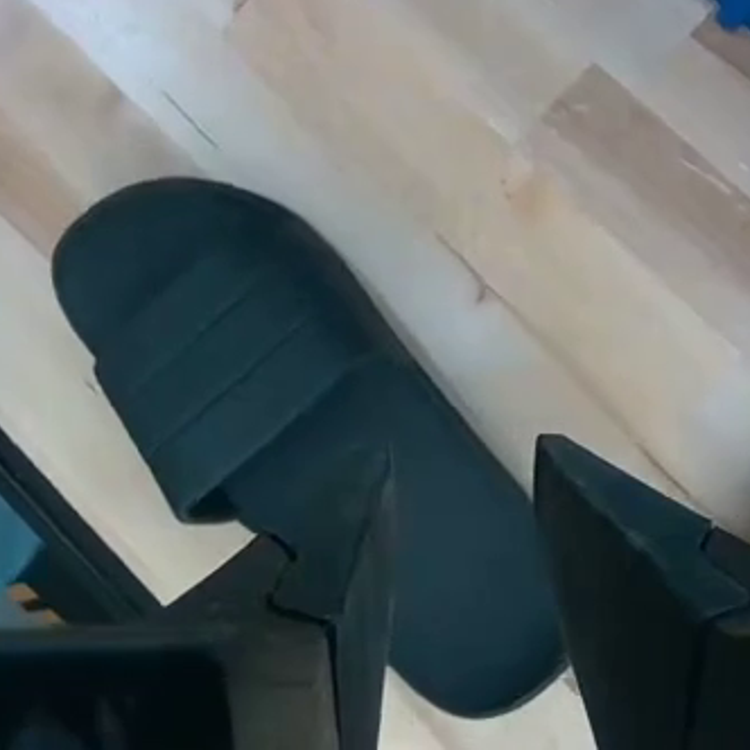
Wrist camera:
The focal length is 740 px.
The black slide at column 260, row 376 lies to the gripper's left.
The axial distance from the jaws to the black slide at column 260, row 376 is 4.6 inches.
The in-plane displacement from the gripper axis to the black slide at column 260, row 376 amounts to 2.3 inches to the left and 1.4 inches down.
